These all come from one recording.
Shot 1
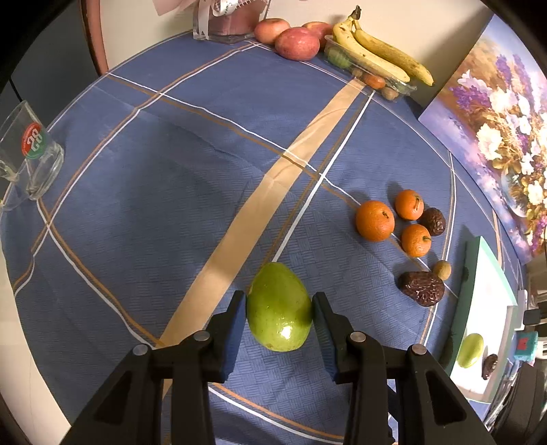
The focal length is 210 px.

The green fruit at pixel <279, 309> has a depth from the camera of one hundred three millimetres.
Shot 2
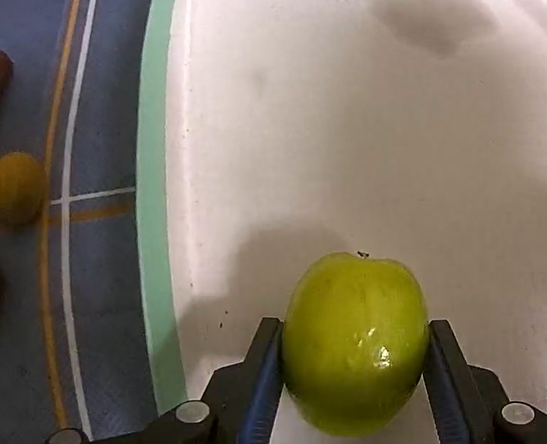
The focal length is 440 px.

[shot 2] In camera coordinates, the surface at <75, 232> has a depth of one hundred fifty-two millimetres.
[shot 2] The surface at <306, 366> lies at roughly one hundred one millimetres from the camera.
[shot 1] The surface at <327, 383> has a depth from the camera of one hundred fifty millimetres.
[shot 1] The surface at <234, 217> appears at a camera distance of one hundred seventy-three millimetres.
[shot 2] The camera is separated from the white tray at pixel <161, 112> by one hundred thirty-seven millimetres.
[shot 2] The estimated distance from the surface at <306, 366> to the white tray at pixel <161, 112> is ninety-one millimetres.
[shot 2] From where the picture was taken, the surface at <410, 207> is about one hundred forty-seven millimetres away.
